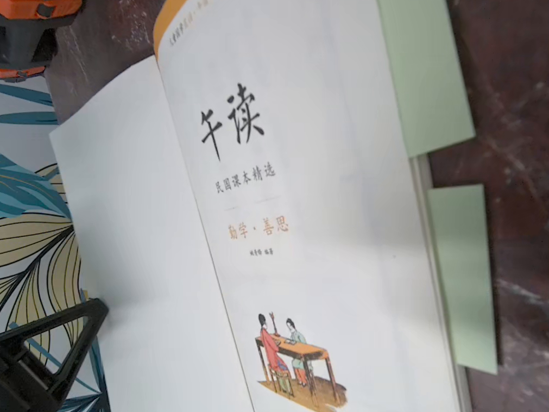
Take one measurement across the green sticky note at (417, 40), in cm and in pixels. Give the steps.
Actual size ~ 1.7 cm
Edges: (387, 47), (452, 33)
Apparent size = sqrt((452 - 387)**2 + (47 - 33)**2) = 66 px
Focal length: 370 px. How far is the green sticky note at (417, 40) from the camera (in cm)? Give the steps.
Depth = focal length * actual size / apparent size = 370 * 1.7 / 66 = 9.5 cm
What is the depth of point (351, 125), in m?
0.119
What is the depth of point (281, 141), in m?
0.144
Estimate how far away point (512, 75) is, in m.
0.084
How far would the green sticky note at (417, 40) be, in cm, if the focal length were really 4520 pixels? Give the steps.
Depth = focal length * actual size / apparent size = 4520 * 1.7 / 66 = 116.4 cm
